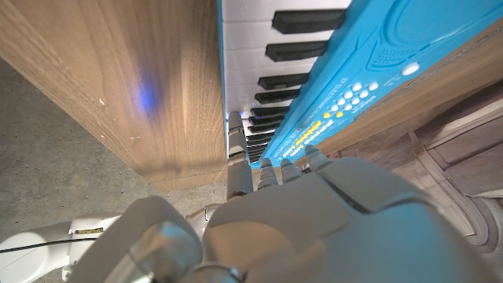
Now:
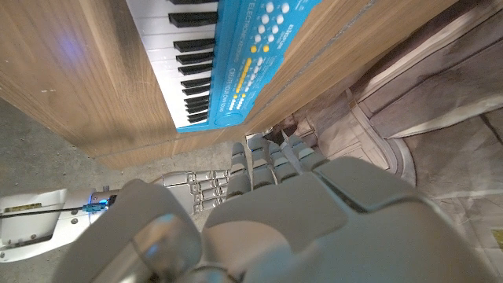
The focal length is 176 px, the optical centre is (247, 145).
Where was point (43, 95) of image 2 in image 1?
[130, 140]
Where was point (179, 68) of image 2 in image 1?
[250, 126]
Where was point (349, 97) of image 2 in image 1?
[413, 141]
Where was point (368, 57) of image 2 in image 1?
[441, 100]
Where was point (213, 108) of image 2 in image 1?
[267, 154]
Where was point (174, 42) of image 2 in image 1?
[255, 108]
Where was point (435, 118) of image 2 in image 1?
out of view
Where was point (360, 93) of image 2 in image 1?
[430, 138]
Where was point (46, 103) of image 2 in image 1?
[130, 145]
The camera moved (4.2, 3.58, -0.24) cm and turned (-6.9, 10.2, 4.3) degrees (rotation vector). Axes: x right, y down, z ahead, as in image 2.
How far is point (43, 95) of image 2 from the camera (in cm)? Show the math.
In image 1: (130, 140)
Lens distortion: small
Corrected for the turn = (130, 140) rotated by (6.9, -10.2, -4.3) degrees = (76, 128)
Parallax in x = 76 - 43 = 33 px
Pixels from centre = 76 - 247 = -171 px
Depth = (focal length × move right - pixels from centre × move ahead) / parallax = (176 × 4.2 - (-171) × (-0.24)) / 33 = (739.2 - 41.04) / 33 = 698.16 / 33 = 21.2 cm
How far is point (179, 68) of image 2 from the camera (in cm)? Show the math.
In image 1: (250, 126)
Lens distortion: small, but non-square pixels can throw off triangulation
Depth ≈ 19.6 cm
